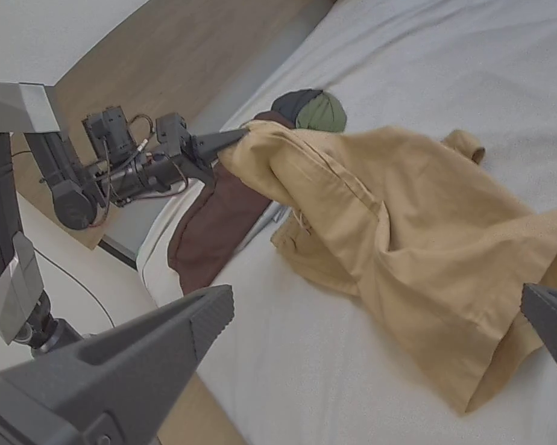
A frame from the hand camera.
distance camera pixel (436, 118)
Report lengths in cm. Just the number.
40.9
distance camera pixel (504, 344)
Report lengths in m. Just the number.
0.201
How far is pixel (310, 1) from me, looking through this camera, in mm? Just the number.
1137
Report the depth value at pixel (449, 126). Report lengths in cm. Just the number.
38.3
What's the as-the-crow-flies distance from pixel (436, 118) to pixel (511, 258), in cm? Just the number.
29.9
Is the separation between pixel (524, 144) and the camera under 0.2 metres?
No.
